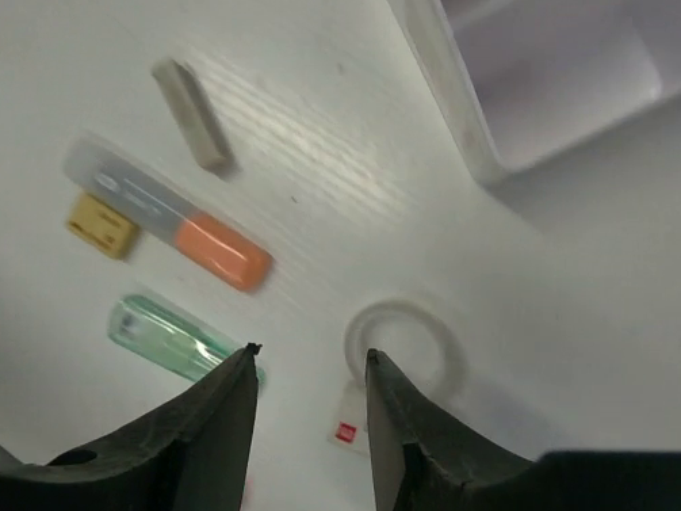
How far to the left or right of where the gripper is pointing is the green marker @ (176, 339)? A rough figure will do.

7 centimetres to the left.

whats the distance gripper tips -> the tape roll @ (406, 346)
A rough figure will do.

The fingertips are 12 centimetres from the tape roll @ (406, 346).

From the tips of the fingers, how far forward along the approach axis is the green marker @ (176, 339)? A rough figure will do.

Around 8 centimetres forward.

